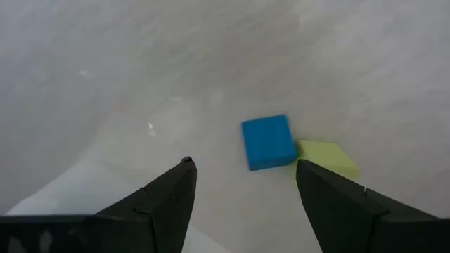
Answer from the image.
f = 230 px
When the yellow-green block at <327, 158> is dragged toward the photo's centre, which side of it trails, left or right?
right
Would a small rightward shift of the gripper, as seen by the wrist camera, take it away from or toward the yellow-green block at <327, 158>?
toward
